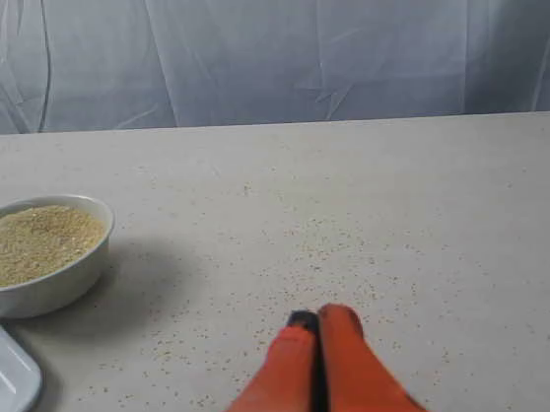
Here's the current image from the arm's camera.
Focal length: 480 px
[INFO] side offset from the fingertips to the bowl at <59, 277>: 18 cm left
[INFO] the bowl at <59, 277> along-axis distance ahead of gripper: 21 cm
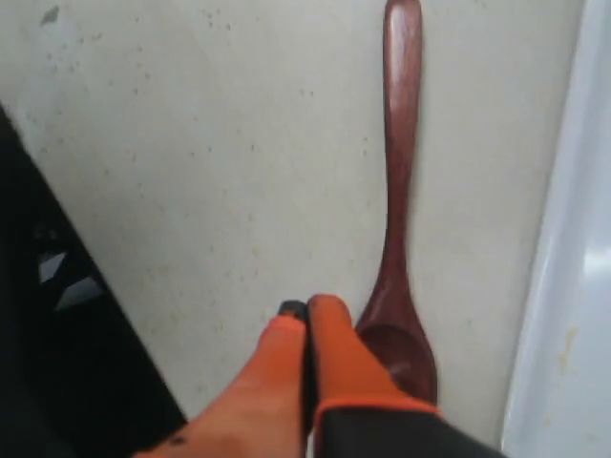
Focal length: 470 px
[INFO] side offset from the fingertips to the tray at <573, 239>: 10 cm right
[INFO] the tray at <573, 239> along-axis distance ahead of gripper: 7 cm
